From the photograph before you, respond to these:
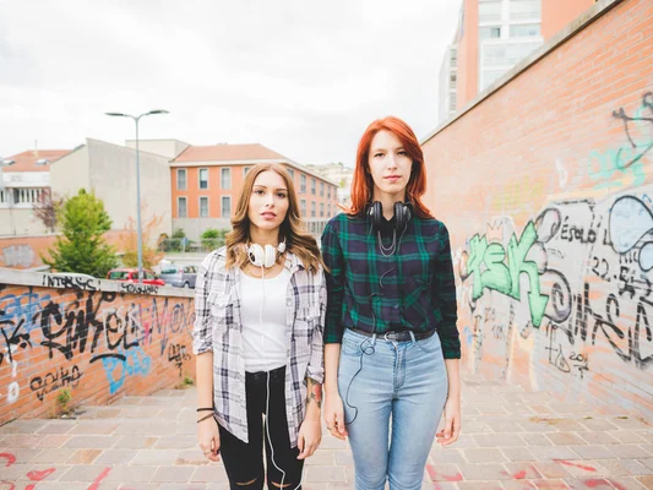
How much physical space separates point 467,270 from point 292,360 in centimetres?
680

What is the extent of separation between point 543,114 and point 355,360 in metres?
4.94

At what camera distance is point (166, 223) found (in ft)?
129

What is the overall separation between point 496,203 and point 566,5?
13.9 m

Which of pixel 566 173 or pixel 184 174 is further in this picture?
pixel 184 174

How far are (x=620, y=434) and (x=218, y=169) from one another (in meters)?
39.7

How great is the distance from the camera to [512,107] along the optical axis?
603 centimetres

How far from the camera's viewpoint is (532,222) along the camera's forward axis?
5300 mm

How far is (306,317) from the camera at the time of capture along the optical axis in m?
1.85

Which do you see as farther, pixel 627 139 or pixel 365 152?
pixel 627 139

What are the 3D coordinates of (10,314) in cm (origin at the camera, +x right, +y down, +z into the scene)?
(-277, 61, 330)

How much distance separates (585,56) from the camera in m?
4.37

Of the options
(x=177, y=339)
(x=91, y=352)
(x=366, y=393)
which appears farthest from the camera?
(x=177, y=339)

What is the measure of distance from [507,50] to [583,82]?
3976 centimetres

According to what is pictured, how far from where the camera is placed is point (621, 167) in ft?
12.2

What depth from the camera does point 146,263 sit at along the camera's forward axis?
2356 cm

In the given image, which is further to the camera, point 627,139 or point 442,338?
point 627,139

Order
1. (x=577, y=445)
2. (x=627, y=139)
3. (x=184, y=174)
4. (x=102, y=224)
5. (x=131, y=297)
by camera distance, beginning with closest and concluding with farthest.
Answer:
(x=577, y=445) → (x=627, y=139) → (x=131, y=297) → (x=102, y=224) → (x=184, y=174)

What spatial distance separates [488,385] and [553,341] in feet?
3.78

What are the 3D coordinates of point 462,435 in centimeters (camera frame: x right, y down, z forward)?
(109, 153, 311)

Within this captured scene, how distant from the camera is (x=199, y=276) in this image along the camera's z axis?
186cm

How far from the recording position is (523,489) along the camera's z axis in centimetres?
242

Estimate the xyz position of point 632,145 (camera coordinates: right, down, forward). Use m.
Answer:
(2.83, -0.92, 3.60)
